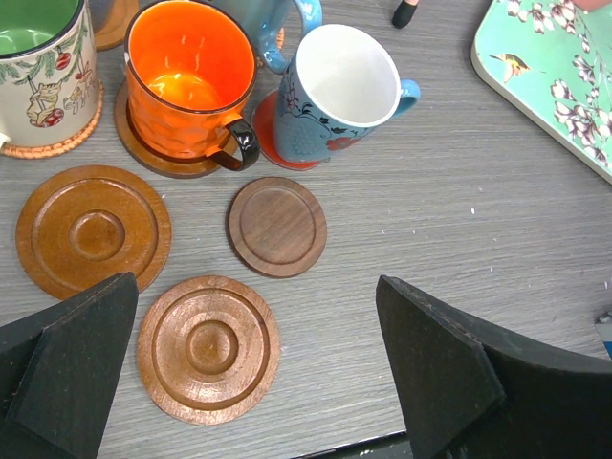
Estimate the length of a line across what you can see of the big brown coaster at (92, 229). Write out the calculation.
Physical size ~ 10.8 cm
Edge pixels: (16, 239), (169, 221)
Size in pixels = sqrt((169 - 16)**2 + (239 - 221)**2) = 154 px
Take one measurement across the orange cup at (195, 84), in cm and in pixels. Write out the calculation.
Physical size ~ 8.3 cm
Edge pixels: (129, 87), (253, 83)
Size in pixels = sqrt((253 - 129)**2 + (87 - 83)**2) = 124 px
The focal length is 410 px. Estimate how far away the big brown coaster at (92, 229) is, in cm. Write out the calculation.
Depth = focal length * physical size / size in pixels = 410 * 10.8 / 154 = 28.8 cm
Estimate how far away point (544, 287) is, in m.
0.43
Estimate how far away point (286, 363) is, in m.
0.33
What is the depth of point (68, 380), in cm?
9.7
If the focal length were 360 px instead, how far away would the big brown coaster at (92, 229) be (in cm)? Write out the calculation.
Depth = focal length * physical size / size in pixels = 360 * 10.8 / 154 = 25.2 cm
